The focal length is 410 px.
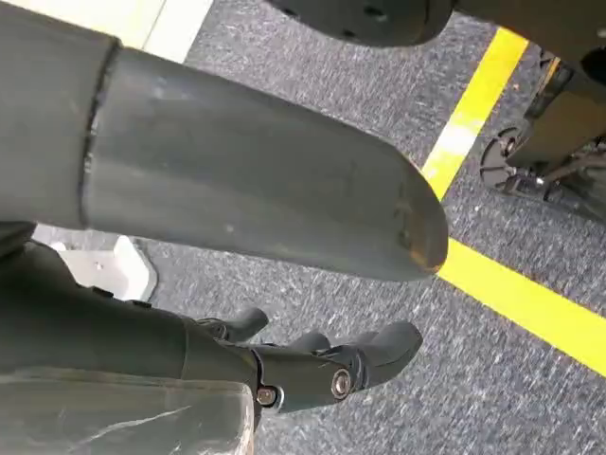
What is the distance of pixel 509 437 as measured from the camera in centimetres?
54.6

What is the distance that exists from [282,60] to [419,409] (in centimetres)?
90.6

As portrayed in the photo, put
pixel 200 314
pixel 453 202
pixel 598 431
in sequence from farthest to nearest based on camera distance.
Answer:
pixel 200 314, pixel 453 202, pixel 598 431

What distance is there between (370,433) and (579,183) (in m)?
0.495

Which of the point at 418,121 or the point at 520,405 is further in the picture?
the point at 418,121

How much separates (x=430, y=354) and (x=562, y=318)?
19.6 centimetres

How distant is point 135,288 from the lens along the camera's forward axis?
1.172 m

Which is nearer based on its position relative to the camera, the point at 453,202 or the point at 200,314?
the point at 453,202

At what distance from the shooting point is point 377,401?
677 millimetres

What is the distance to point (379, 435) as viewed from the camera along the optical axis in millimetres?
658

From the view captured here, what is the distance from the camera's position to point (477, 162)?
2.233 ft

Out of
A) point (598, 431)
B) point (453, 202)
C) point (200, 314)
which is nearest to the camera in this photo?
point (598, 431)

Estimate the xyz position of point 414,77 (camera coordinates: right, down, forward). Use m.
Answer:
(0.223, -0.301, 0.817)

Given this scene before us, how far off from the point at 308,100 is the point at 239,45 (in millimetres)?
412

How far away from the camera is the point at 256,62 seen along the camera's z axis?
118.2cm

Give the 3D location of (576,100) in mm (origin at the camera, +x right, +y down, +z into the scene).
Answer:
(208, -97, 306)

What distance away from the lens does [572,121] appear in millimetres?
342

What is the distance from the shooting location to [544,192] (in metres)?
0.584

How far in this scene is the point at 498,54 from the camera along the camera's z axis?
2.344ft

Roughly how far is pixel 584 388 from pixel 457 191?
13.18 inches

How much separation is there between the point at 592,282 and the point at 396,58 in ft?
1.877

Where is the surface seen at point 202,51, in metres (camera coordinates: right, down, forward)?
(-0.340, -0.593, 1.388)

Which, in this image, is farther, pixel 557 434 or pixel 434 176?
pixel 434 176
